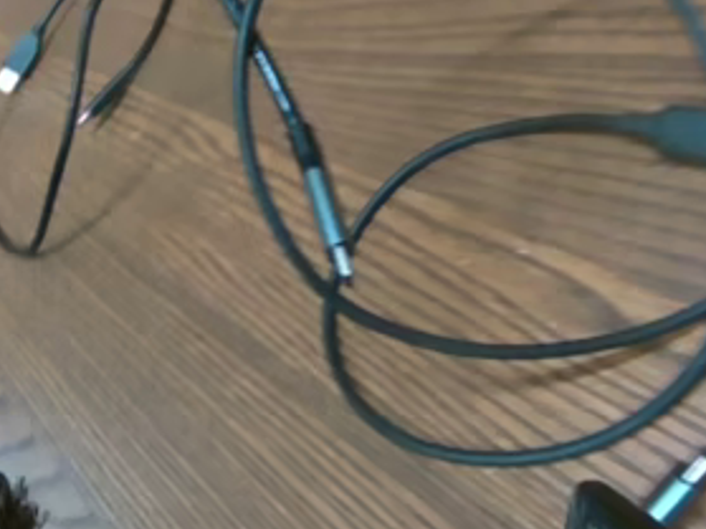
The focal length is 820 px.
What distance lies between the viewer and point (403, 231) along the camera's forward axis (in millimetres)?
285

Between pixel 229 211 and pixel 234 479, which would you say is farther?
pixel 229 211

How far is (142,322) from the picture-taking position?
0.35m

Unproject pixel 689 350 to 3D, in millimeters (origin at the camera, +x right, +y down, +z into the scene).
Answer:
(85, 22, 216)

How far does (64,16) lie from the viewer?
1.729 feet

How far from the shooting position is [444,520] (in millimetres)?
234

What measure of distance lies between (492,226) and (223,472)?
12.5cm

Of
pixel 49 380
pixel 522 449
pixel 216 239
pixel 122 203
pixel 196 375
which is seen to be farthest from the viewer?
pixel 122 203

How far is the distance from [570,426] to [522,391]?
0.02 metres

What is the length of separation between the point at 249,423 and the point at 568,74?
0.16 metres

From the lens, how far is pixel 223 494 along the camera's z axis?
0.28 meters

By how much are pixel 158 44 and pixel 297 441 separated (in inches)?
10.15

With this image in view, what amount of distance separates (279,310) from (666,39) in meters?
0.16

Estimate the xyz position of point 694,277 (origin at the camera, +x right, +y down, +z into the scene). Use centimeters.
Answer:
(9.0, 0.3, 22.2)

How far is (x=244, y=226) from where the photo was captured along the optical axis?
0.34 m

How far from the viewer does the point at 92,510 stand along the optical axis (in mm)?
317

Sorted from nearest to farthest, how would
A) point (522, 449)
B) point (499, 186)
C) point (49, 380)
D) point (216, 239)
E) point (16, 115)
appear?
point (522, 449), point (499, 186), point (216, 239), point (49, 380), point (16, 115)

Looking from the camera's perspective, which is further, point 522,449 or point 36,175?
point 36,175

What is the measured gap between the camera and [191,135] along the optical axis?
0.38 meters

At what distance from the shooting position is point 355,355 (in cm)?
27.6

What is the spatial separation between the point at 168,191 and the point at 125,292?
1.99 inches

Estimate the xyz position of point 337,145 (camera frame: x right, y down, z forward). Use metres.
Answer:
(-0.006, -0.047, 0.322)

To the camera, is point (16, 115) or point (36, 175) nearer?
point (36, 175)
